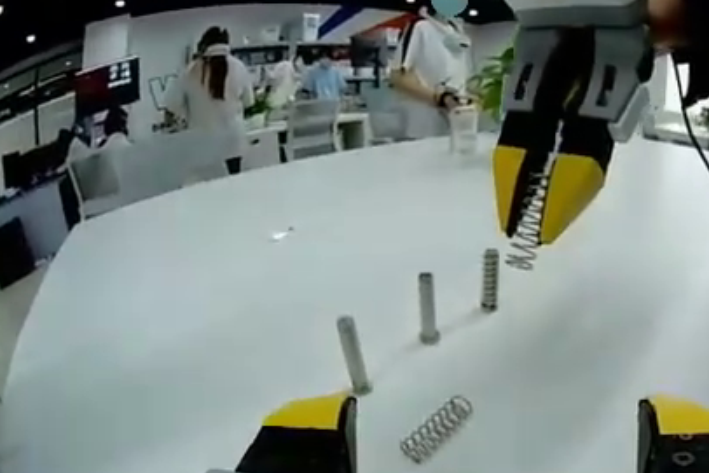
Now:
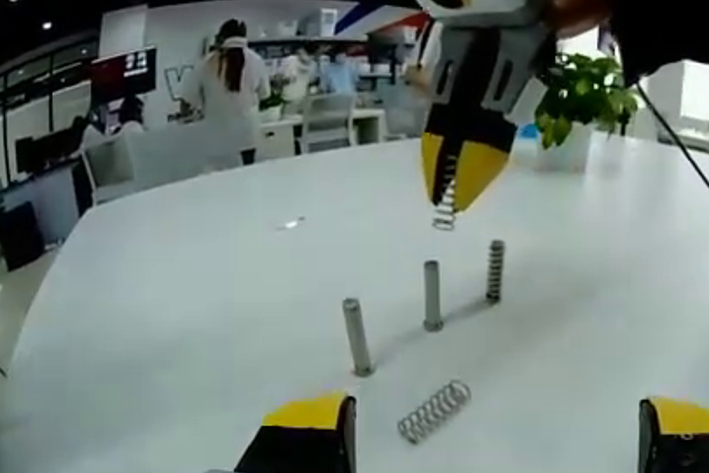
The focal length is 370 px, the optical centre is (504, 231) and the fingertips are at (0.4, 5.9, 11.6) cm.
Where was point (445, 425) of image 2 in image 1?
[448, 442]
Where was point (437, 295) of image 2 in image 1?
[432, 308]
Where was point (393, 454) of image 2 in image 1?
out of view
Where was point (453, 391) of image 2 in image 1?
[454, 407]
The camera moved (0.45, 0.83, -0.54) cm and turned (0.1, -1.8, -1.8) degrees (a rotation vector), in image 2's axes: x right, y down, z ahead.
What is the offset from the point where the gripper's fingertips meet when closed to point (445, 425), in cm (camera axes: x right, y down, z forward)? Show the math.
Same point in image 1: (448, 442)
Lens distortion: too large to triangulate
Depth ≈ 20.3 cm
Right of the camera ≈ -3.6 cm
Down from the camera ≈ 11.9 cm
From the fingertips = (right, down, depth) - fingertips = (-3.6, 11.9, 20.3) - (0.4, 5.9, 11.6) = (-4.0, 6.0, 8.7) cm
Would the fingertips close on that exact spot? no
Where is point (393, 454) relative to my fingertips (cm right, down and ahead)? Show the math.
Same point in image 1: out of view, so can't triangulate
Depth ≈ 17.7 cm
Right of the camera ≈ -6.3 cm
Down from the camera ≈ 12.8 cm
From the fingertips = (right, down, depth) - fingertips = (-6.3, 12.8, 17.7) - (0.4, 5.9, 11.6) = (-6.7, 6.9, 6.1) cm
Would the fingertips close on that exact spot? no
